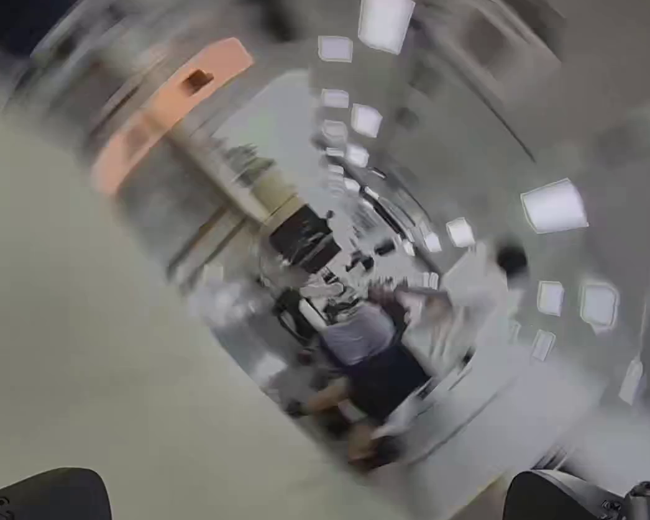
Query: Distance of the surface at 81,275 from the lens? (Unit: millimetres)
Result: 721 mm.
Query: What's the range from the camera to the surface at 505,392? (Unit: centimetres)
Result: Estimated at 287.1 cm.
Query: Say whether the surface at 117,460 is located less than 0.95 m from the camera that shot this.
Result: yes
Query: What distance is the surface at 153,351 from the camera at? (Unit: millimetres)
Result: 739 mm or so.
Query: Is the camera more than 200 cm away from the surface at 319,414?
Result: yes
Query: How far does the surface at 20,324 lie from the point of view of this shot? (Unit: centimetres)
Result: Estimated at 44.6 cm.
